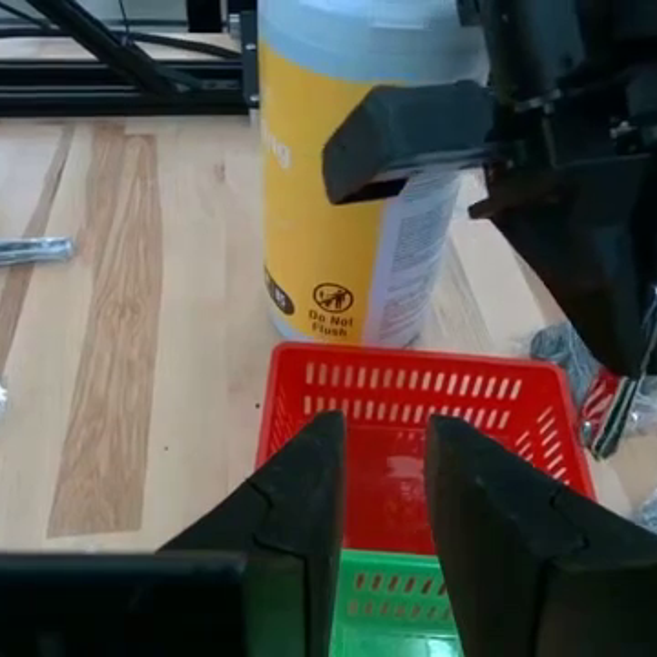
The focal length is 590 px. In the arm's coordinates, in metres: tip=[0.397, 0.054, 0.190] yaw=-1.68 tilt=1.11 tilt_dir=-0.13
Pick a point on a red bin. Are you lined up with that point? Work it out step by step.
Red bin: pixel (411, 395)
Going straight down, the gripper lands: below the picture
Gap right in the picture: about 0.044 m
Gap up in the picture: about 0.138 m
Picture right, in the arm's axes = (cos(yaw), sin(yaw)) = (cos(-1.68), sin(-1.68)) = (-0.109, -0.994)
Picture up, in the arm's axes = (-sin(yaw), cos(yaw)) = (0.994, -0.109)
Move = gap right * picture right + gap up * picture up = 0.044 * (-0.109, -0.994) + 0.138 * (0.994, -0.109) = (0.132, -0.059) m
New position = tip + move = (0.397, 0.054) + (0.132, -0.059) = (0.529, -0.005) m
Length of the move = sqrt(0.132^2 + (-0.059)^2) = 0.145 m
Lined up (within 0.02 m)? 0.145 >= 0.02, so no
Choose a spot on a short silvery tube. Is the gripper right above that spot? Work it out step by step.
Short silvery tube: pixel (10, 252)
Going straight down, the gripper lands: below the picture
Gap right in the picture: about -0.226 m
Gap up in the picture: about 0.260 m
Picture right, in the arm's axes = (cos(yaw), sin(yaw)) = (cos(-1.68), sin(-1.68)) = (-0.109, -0.994)
Picture up, in the arm's axes = (-sin(yaw), cos(yaw)) = (0.994, -0.109)
Move = gap right * picture right + gap up * picture up = -0.226 * (-0.109, -0.994) + 0.260 * (0.994, -0.109) = (0.283, 0.196) m
New position = tip + move = (0.397, 0.054) + (0.283, 0.196) = (0.680, 0.250) m
Length of the move = sqrt(0.283^2 + 0.196^2) = 0.344 m
Lined up (within 0.02 m)? 0.344 >= 0.02, so no
